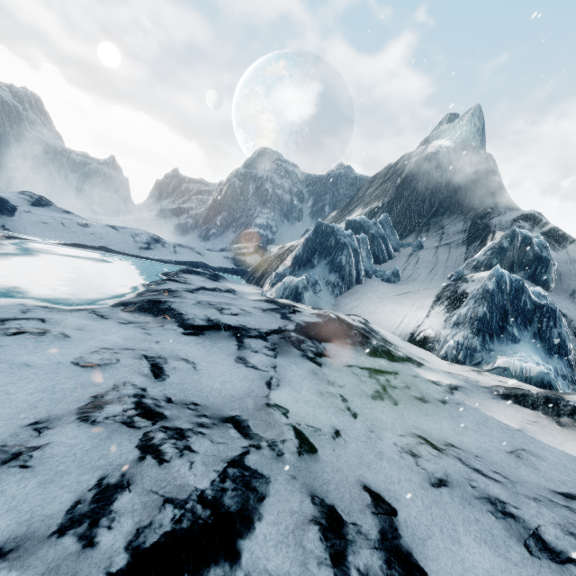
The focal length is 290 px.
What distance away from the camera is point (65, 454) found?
11.4 ft

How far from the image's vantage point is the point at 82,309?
10.4 meters

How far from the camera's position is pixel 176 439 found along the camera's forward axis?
400 centimetres

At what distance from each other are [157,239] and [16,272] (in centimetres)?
2532

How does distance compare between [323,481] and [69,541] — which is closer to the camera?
[69,541]

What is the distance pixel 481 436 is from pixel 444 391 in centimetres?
228

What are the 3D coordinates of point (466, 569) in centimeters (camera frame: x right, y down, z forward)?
(228, 358, 367)

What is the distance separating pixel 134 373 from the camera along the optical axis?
597cm

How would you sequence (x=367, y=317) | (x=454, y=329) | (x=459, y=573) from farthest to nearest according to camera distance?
(x=367, y=317) > (x=454, y=329) > (x=459, y=573)

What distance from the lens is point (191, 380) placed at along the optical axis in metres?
6.47

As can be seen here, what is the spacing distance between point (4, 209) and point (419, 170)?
162 ft

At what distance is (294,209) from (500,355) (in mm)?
60514

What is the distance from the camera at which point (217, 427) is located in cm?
467

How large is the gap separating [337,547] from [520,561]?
2837 mm

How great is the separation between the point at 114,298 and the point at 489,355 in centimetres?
1886

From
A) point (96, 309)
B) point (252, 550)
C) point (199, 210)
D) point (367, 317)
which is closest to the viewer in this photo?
point (252, 550)

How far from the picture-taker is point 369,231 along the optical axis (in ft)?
107

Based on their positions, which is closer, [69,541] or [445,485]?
[69,541]

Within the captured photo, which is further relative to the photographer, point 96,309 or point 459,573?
point 96,309

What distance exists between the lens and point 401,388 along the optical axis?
9117mm

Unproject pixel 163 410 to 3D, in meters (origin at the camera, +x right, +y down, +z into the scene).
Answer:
(-2.07, 2.04, 4.78)

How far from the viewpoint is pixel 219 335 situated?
966cm

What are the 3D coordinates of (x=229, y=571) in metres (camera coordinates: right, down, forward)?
(-0.53, 2.58, 2.63)
